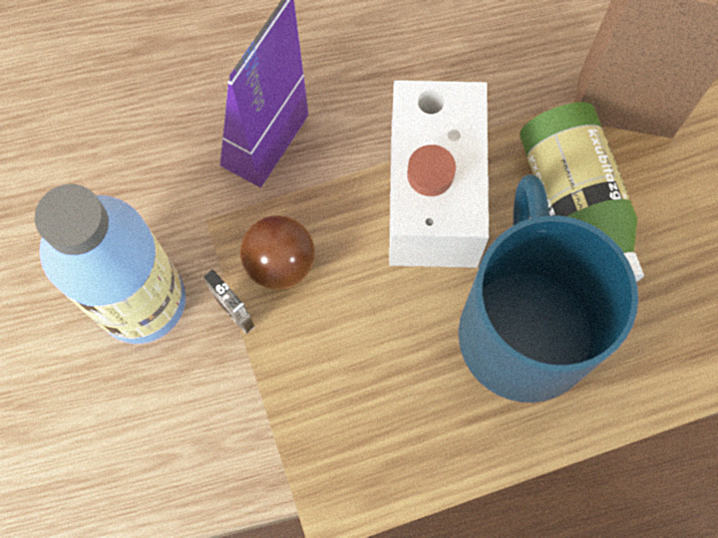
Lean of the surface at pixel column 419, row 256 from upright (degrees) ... 0
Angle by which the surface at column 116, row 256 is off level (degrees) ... 65
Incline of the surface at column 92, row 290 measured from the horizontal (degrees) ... 65
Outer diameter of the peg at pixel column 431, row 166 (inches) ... 1.0
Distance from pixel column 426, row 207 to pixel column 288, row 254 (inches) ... 3.2
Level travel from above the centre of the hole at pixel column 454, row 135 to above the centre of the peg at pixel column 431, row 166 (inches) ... 1.1
